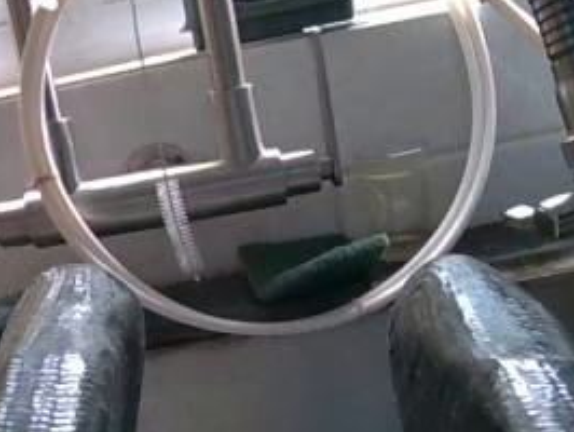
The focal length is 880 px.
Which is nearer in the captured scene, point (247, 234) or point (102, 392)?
point (102, 392)

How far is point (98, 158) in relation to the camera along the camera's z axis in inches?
18.38

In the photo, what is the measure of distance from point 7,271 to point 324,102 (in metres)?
0.198

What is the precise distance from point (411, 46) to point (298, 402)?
0.196 m

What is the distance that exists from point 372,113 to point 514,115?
77 millimetres

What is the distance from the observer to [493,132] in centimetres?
46.1

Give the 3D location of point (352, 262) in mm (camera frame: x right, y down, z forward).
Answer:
(32, 23, 426)

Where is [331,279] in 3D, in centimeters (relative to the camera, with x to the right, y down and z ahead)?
(2.1, 3.2, 42.8)

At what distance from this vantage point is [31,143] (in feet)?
1.340

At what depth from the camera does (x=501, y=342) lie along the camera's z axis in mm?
77

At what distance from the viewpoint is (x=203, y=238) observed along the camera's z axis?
0.451 m

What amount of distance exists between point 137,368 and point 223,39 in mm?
347

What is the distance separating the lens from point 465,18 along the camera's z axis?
1.522ft

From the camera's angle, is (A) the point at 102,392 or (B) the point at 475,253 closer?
(A) the point at 102,392

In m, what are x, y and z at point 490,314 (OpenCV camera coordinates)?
(0.019, 0.009, 0.083)

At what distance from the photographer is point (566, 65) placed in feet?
0.928

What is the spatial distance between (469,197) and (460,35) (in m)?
0.087

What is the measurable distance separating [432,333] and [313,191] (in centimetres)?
35.4

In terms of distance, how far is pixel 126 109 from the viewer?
0.466 meters

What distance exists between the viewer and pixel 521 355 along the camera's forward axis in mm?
74

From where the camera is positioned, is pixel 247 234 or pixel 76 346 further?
pixel 247 234
